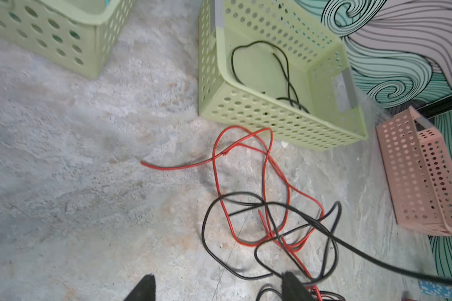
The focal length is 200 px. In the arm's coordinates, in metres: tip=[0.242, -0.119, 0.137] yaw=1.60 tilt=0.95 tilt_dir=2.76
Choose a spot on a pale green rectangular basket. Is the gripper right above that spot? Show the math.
Pale green rectangular basket: at (244, 15)
Going straight down, the gripper lands at: (156, 264)
Offset right in the picture ~ 0.099 m
Offset up in the picture ~ 0.365 m
Picture right, in the arm's axes = (cos(yaw), sin(yaw)) = (cos(1.60), sin(1.60)) = (-0.029, 1.000)
Picture up, in the arm's axes = (-sin(yaw), cos(yaw)) = (-1.000, -0.029)
Move = offset right * picture right + offset up * picture up = 0.099 * (-0.029, 1.000) + 0.365 * (-1.000, -0.029) = (-0.368, 0.088) m
Goal = tip + move = (0.242, -0.119) + (-0.368, 0.088) = (-0.126, -0.031) m
Distance to move = sqrt((-0.368)**2 + 0.088**2) = 0.378 m
Lined up (within 0.02 m)? 0.378 >= 0.02, so no
